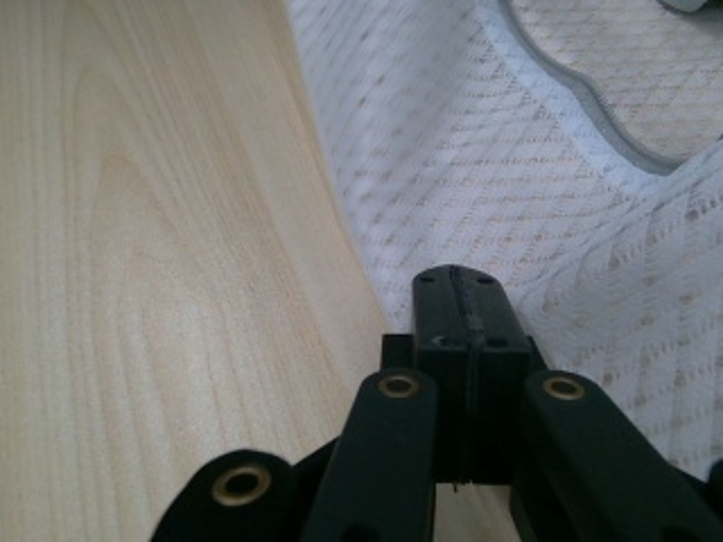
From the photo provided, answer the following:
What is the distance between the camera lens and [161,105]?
0.524ft

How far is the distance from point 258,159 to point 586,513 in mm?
123

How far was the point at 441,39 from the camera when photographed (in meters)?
0.15

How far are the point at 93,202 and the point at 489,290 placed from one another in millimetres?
117

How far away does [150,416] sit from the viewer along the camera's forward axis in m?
0.12

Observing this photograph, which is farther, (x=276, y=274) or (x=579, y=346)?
(x=276, y=274)

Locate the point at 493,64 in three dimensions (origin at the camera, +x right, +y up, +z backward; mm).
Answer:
(40, 63, -145)

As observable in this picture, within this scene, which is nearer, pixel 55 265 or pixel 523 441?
pixel 523 441

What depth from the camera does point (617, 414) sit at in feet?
0.20

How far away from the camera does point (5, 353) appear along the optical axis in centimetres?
12.8

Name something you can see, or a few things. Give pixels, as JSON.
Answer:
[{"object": "mesh", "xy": [717, 296]}]

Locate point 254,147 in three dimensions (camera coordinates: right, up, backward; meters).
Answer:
(-0.031, 0.036, -0.146)

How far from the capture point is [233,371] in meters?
0.12

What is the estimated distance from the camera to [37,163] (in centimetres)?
15.6

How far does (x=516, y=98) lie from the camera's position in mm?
140

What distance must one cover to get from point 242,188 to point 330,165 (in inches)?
1.00

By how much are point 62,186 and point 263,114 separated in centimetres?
6.2

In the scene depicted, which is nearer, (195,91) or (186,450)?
(186,450)
